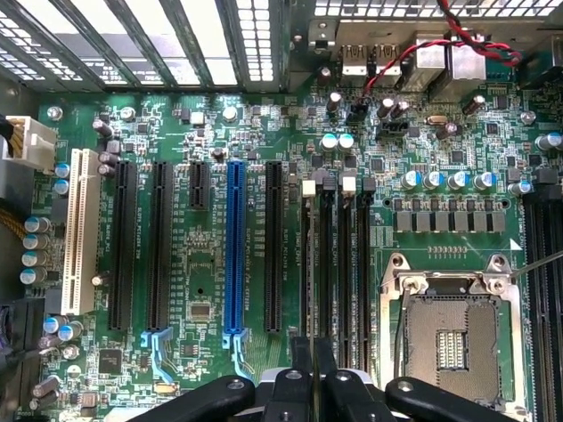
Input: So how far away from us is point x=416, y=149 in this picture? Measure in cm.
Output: 19.9 cm
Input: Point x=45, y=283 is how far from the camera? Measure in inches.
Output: 7.4 in
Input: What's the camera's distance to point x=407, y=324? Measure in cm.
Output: 18.7 cm
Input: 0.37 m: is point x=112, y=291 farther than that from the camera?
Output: No
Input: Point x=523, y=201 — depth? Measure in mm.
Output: 195 mm
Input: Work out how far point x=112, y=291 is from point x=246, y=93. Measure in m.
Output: 0.131 m
